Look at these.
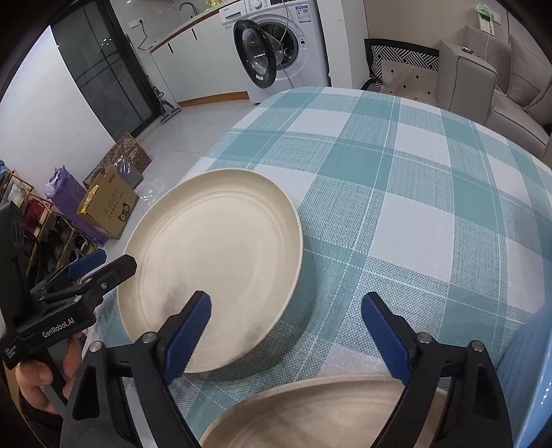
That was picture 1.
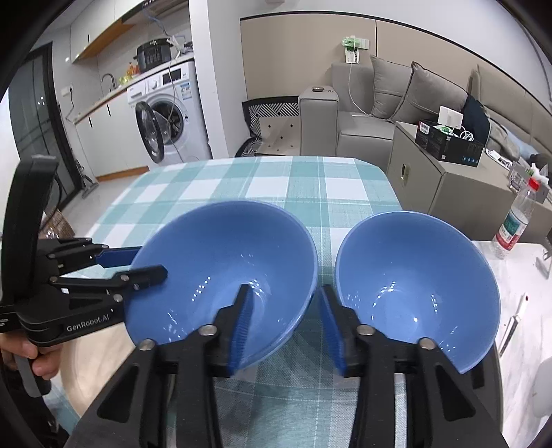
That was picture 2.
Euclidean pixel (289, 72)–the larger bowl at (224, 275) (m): 1.714
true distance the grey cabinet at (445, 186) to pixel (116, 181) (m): 2.601
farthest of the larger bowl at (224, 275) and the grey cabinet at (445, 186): grey cabinet
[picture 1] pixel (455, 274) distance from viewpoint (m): 0.132
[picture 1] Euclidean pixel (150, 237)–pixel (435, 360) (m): 0.270
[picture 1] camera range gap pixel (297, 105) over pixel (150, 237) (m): 0.104
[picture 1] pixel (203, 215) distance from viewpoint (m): 0.211
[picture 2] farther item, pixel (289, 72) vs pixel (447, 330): pixel (289, 72)
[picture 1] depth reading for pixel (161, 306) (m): 0.173
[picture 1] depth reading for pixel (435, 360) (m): 0.052
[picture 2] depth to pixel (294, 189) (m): 0.394
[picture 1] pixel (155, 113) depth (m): 1.698
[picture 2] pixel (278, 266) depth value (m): 0.203
